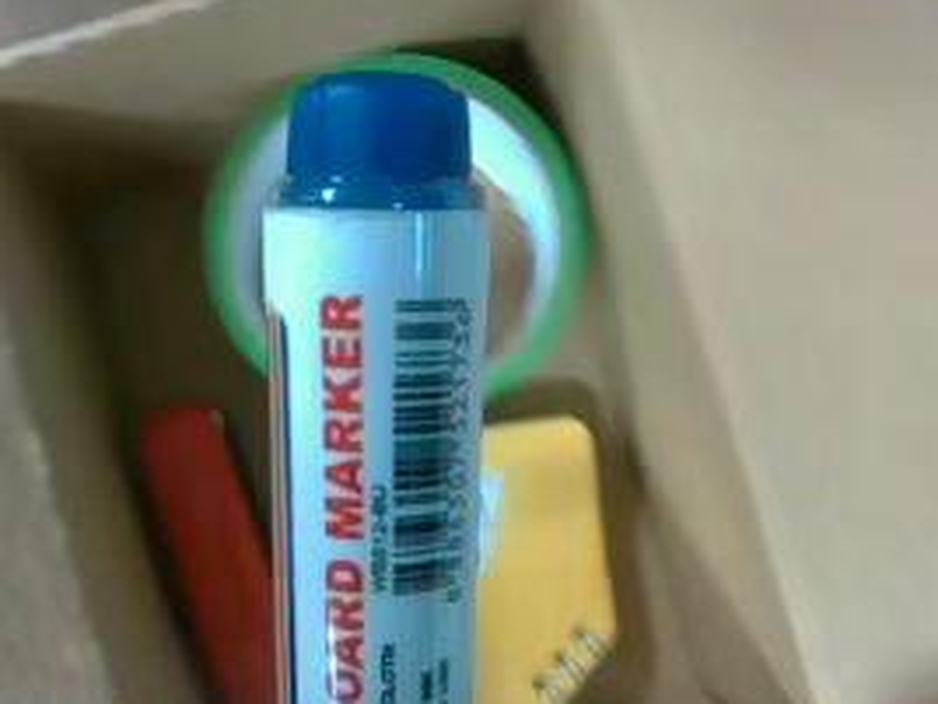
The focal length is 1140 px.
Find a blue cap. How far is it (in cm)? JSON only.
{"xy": [379, 124], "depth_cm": 7.5}
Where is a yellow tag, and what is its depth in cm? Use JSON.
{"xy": [544, 576], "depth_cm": 30.3}
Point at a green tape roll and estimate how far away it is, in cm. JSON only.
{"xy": [519, 159], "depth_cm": 27.8}
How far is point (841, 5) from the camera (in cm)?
21.2
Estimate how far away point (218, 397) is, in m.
0.32
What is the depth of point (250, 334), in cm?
27.3
